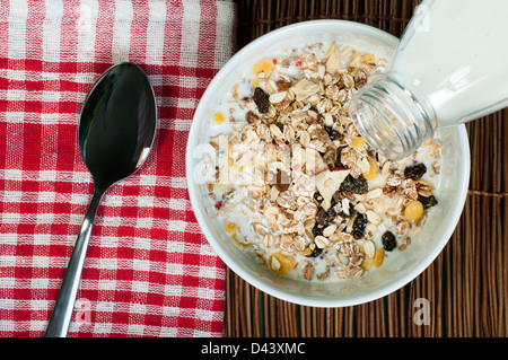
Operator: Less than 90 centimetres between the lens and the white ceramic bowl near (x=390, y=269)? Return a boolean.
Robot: true
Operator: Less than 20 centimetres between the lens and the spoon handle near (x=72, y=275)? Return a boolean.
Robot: false
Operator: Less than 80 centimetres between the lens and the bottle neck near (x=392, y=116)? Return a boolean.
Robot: true
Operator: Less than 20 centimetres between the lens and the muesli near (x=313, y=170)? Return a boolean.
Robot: false
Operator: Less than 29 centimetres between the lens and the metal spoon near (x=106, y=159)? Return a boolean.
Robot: false
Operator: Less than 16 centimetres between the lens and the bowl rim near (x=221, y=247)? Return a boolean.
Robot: false
